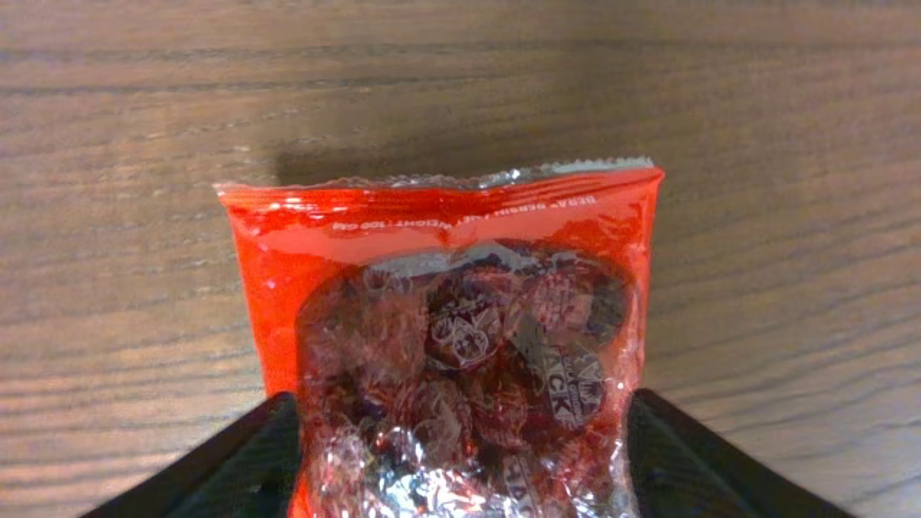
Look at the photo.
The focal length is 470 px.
In this image, is the Haribo bag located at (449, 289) less than 0.7 inches from the tips of the fingers?
=> No
